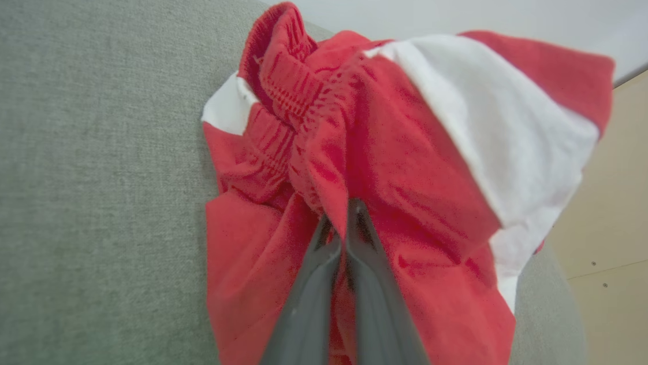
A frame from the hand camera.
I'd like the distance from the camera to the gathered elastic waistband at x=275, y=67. roughly 118 mm
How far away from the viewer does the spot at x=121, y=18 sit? roughly 167 mm
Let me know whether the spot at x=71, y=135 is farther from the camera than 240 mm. no
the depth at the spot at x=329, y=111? roughly 100 mm
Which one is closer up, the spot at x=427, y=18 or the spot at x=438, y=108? the spot at x=438, y=108
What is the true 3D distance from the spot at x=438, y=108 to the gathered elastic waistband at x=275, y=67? roughly 67 mm
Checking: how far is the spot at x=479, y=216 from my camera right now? roughly 92 mm
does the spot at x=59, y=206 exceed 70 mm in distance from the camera yes
